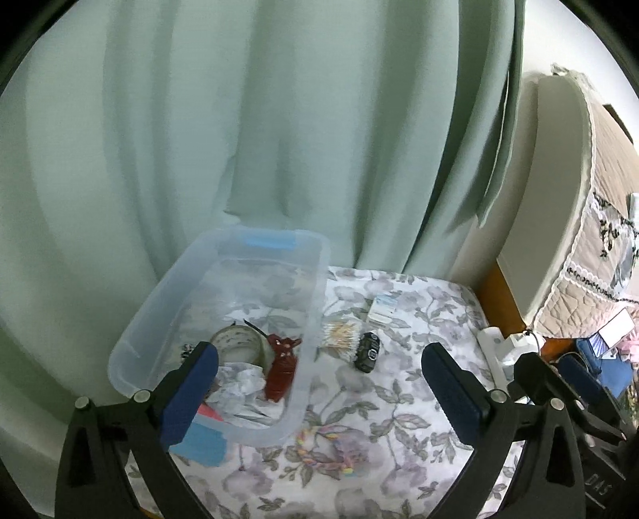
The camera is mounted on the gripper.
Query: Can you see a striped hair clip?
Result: no
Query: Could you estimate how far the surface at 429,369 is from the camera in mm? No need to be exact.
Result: approx. 96 mm
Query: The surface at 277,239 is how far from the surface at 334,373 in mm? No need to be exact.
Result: approx. 232 mm
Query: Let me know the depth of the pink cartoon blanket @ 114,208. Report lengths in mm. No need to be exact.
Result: I'd need a view that shows the pink cartoon blanket, and this one doesn't.
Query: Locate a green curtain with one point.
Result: 279,139
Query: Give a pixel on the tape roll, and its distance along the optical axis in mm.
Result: 238,339, 379 mm
